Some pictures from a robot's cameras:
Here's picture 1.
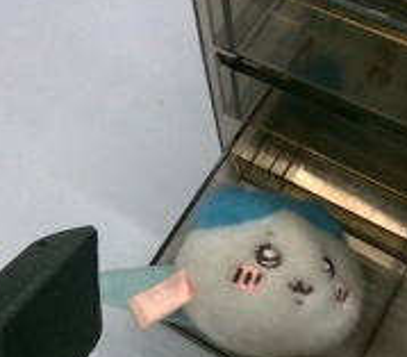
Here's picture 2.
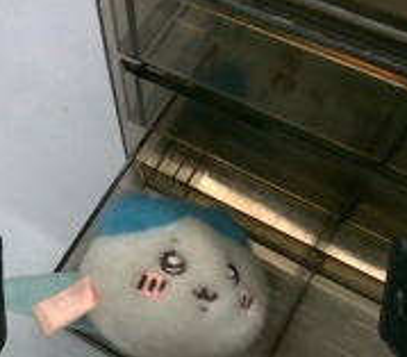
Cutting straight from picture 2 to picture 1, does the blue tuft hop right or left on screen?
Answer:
Right.
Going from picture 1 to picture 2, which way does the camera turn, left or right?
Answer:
Right.
